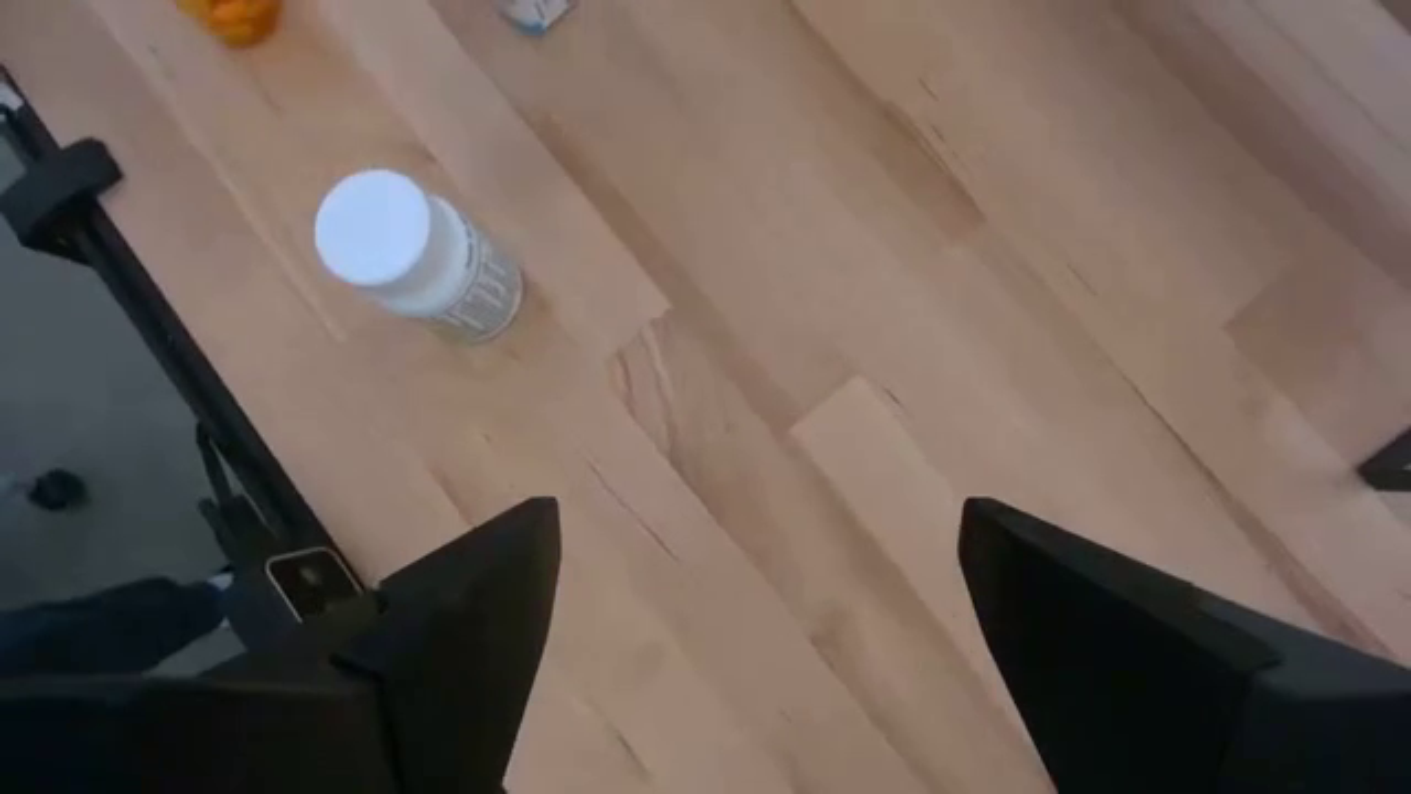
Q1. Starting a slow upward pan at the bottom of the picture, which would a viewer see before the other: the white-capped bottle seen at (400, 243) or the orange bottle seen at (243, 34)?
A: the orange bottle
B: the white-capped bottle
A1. B: the white-capped bottle

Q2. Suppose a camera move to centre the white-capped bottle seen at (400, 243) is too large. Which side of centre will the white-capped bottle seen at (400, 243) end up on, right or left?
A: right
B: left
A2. A: right

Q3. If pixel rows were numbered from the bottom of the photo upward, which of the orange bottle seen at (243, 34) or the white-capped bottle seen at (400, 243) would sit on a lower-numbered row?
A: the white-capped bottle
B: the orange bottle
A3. A: the white-capped bottle

